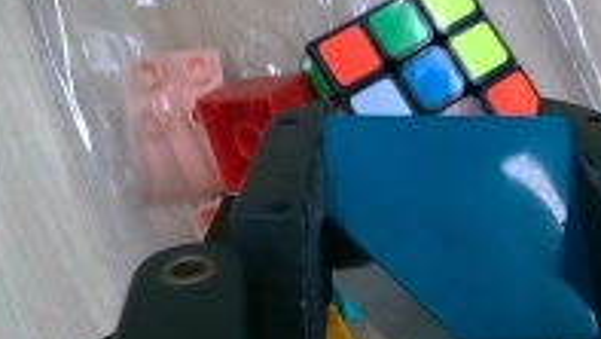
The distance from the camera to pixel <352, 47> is 19.1cm.
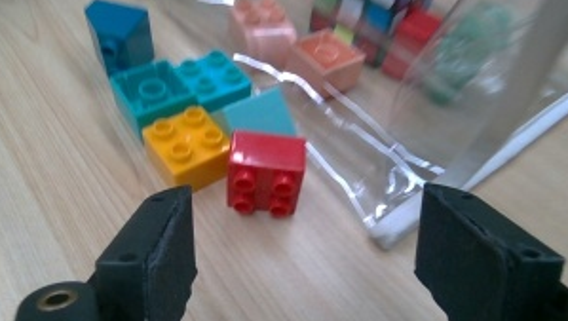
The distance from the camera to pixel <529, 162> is 23.2cm.
